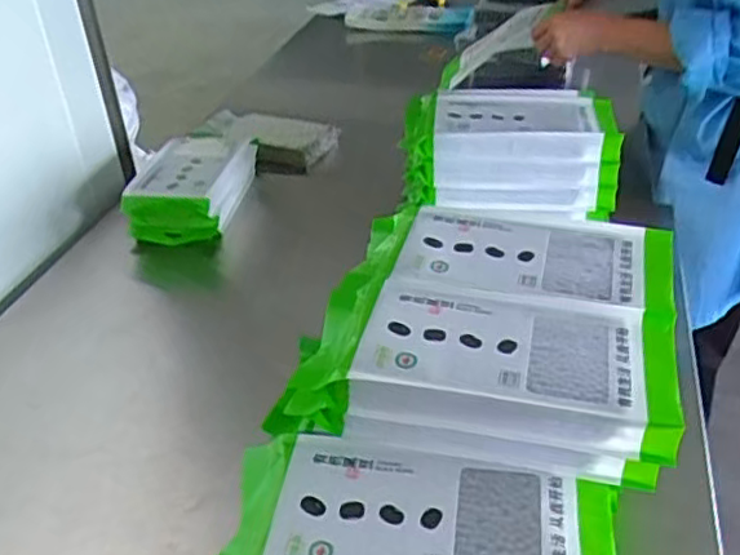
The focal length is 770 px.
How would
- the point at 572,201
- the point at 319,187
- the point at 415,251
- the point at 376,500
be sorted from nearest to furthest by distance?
the point at 376,500
the point at 415,251
the point at 572,201
the point at 319,187

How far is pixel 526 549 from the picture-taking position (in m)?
0.50

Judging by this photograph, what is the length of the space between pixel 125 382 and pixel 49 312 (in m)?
0.20

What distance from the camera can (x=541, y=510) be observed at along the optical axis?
51.8 cm

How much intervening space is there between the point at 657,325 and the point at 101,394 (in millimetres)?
551

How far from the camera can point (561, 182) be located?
0.97 metres

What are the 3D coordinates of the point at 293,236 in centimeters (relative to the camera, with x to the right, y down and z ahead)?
(-10.8, -5.8, 111.0)

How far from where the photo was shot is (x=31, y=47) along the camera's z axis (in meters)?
1.03

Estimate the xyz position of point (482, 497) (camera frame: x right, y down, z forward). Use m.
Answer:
(0.078, 0.152, 0.530)

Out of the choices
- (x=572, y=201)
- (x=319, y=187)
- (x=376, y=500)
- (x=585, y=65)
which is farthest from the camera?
(x=585, y=65)

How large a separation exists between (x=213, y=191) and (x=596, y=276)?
59.9 cm

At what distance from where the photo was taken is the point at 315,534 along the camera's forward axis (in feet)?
1.68

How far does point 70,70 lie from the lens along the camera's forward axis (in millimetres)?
1091

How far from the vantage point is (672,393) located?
52.4 cm

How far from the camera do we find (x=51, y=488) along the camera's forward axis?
72.3cm

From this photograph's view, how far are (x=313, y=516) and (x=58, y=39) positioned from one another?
822mm

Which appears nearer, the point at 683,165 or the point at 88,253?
the point at 88,253

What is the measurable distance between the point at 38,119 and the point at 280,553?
2.538ft

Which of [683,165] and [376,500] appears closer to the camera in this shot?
[376,500]

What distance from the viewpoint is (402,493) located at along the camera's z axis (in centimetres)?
53.6

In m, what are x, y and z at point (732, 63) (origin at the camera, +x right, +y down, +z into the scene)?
(0.540, -0.318, 1.126)

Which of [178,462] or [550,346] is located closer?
[550,346]

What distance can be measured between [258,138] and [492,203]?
464mm
